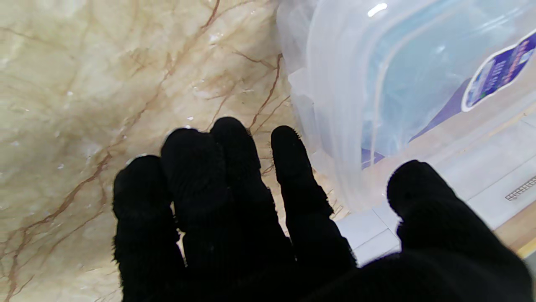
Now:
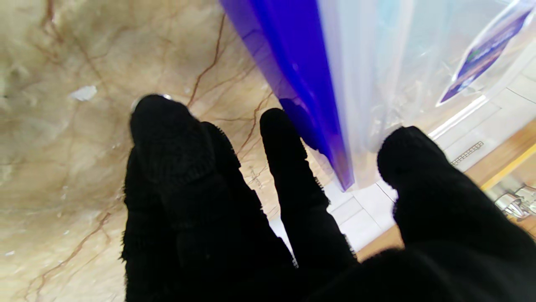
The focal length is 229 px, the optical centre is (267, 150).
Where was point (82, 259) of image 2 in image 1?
[71, 220]
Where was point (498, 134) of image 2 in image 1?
out of view
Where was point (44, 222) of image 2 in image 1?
[39, 141]
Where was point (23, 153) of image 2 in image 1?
[36, 26]
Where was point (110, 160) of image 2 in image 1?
[121, 71]
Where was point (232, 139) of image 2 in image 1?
[251, 91]
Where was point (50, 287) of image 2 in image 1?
[30, 255]
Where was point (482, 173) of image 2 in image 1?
out of view
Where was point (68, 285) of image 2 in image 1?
[51, 258]
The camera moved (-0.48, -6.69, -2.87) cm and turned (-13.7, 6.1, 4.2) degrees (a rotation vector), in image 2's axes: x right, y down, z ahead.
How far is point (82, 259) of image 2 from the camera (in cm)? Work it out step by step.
Match in image 1: (71, 220)
Lens distortion: small
With the camera's turn undone = (71, 220) rotated by (13.7, -6.1, -4.2) degrees = (41, 183)
Shift in y = 183 - 259 = -76 px
Pixels from centre = 183 - 150 = 33 px
Depth = (focal length · move down - pixels from centre · move ahead) / shift = (229 · (-6.69) - 33 · (-2.87)) / (-76) = (-1532.01 - (-94.71)) / (-76) = -1437.3 / (-76) = 18.9 cm
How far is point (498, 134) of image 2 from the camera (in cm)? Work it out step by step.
Match in image 1: out of view, so can't triangulate
Depth by eye ≈ 43.0 cm
